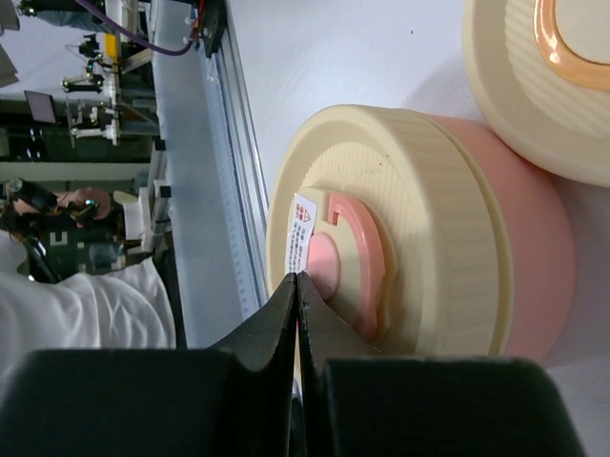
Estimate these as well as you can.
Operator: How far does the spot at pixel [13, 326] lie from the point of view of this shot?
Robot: 83.4 centimetres
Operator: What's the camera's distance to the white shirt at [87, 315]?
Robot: 92.7 centimetres
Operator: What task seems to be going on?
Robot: The gripper seems to be picking up or handling a round plastic object on a table.
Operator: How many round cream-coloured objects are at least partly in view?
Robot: Two.
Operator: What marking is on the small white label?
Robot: It has a small red symbol and dark printed text.
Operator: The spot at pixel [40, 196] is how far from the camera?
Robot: 107.8 centimetres
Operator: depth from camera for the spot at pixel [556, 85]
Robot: 10.7 centimetres
